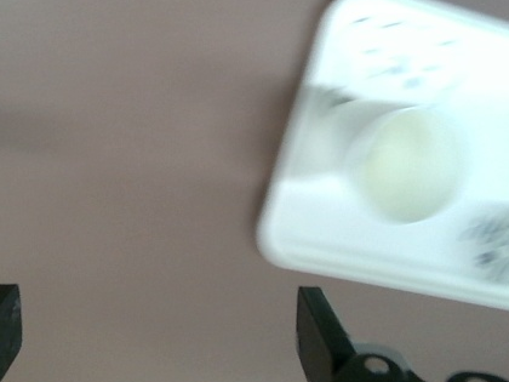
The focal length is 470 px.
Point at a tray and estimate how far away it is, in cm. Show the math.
Pixel: (475, 189)
Edge pixels: (409, 292), (462, 10)
Span in the image = √((462 − 409)² + (292 − 10)²) = 287 px
Real span ≈ 23.2 cm
Distance from the camera = focal length × real span ÷ span in the image = 470 × 23.2 ÷ 287 = 38.0 cm
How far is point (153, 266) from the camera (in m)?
0.372
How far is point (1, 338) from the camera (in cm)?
13.7
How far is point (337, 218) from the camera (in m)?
0.371
